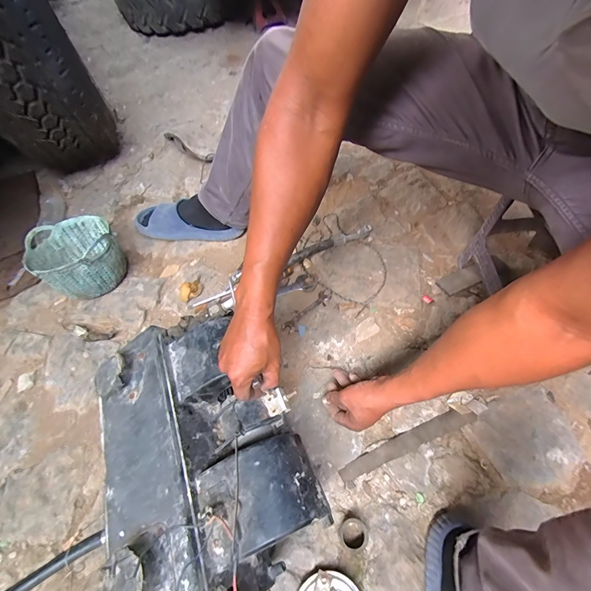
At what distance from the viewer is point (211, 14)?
1526mm

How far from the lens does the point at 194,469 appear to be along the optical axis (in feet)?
1.354

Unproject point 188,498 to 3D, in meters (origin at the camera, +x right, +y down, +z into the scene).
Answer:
(-0.128, 0.244, 0.378)

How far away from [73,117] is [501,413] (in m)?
1.155

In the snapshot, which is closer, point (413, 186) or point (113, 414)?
point (113, 414)

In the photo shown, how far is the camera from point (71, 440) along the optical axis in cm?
59.7

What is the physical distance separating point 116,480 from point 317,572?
0.317m

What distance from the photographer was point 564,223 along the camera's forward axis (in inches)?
12.65

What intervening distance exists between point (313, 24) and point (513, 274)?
2.234 ft

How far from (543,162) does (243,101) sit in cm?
45.6

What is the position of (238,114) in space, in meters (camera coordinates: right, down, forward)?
(-0.104, -0.327, 0.571)

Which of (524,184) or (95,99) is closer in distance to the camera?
(524,184)

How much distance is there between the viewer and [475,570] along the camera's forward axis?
354 millimetres

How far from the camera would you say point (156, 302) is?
757mm

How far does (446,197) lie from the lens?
872mm

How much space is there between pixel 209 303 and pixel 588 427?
77.0cm

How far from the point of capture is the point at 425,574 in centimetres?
43.6

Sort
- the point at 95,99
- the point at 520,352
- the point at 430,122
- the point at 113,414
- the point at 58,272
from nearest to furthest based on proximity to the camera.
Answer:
the point at 520,352
the point at 430,122
the point at 113,414
the point at 58,272
the point at 95,99

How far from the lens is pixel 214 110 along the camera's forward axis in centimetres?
124.4

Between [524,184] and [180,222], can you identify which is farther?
[180,222]

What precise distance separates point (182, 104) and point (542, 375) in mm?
1505

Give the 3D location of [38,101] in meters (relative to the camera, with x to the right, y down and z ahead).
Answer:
(-0.574, -0.434, 0.706)

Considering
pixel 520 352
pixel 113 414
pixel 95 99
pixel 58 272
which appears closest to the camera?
pixel 520 352
